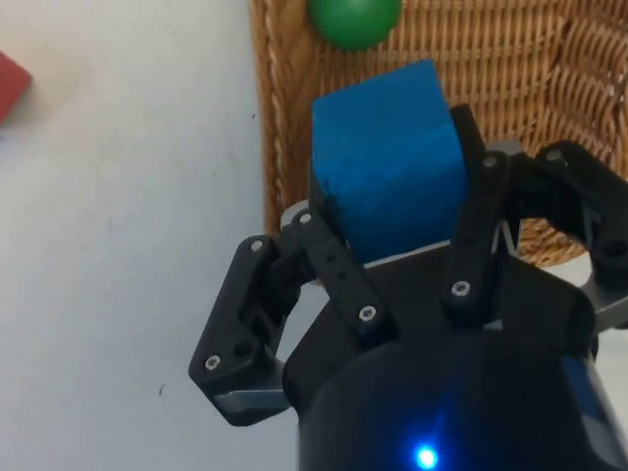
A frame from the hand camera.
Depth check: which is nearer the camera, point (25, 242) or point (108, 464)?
point (25, 242)
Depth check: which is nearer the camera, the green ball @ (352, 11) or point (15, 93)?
the green ball @ (352, 11)
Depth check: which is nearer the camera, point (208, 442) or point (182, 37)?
point (182, 37)
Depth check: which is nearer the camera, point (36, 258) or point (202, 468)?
point (36, 258)
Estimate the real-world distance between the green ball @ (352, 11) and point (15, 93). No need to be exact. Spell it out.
nineteen centimetres
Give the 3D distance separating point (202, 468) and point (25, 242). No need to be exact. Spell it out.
twenty-nine centimetres
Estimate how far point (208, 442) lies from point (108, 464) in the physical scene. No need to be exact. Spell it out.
ten centimetres
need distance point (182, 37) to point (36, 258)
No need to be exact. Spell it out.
nineteen centimetres
